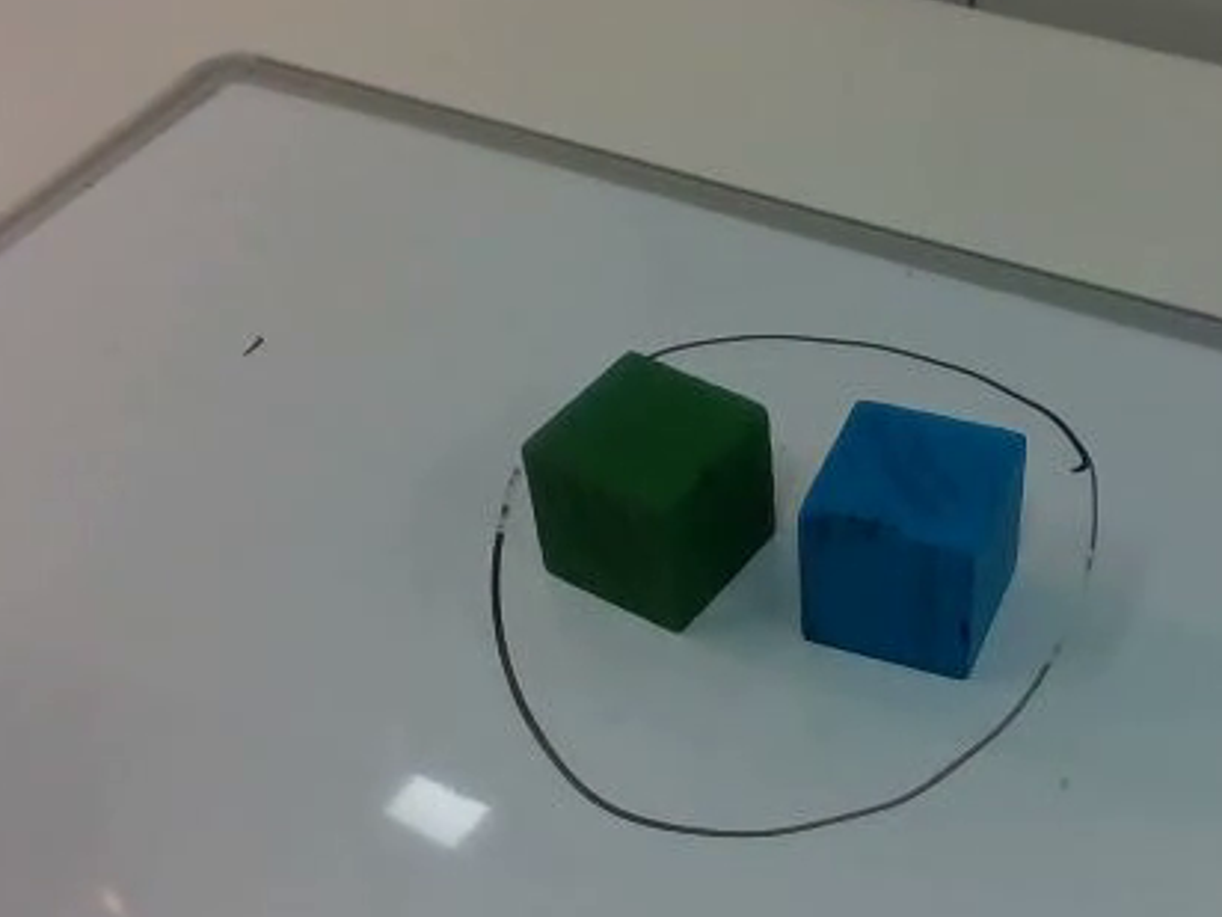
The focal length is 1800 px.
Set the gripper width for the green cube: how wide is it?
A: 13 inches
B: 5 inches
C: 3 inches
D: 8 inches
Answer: C
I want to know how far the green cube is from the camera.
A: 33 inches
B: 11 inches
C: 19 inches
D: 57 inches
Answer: C
